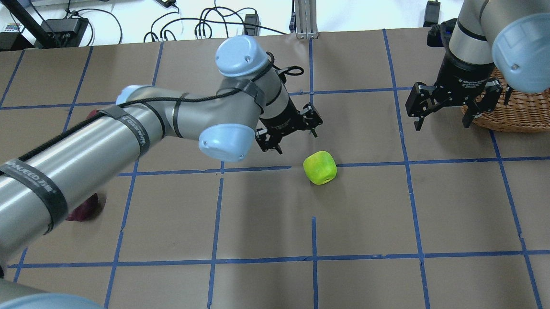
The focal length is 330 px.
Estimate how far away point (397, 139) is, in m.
0.903
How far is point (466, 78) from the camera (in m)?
0.497
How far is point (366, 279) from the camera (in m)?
0.763
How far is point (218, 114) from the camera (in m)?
0.496
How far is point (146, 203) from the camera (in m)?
0.868
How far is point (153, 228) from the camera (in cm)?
83.6
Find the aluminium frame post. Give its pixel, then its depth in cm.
(306, 25), 102.1 cm
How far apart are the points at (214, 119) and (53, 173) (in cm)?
21.0
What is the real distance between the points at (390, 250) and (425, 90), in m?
0.392
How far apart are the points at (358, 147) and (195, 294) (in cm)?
54.5
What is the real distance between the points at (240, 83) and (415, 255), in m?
0.553
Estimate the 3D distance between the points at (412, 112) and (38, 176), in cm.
53.6
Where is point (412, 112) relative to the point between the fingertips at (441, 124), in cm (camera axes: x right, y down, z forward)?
-7.1, -1.4, -4.9
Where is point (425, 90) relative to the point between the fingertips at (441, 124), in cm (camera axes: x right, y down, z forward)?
-5.9, -4.5, -8.3
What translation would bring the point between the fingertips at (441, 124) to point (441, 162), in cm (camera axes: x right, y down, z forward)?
9.3, 6.6, 22.7
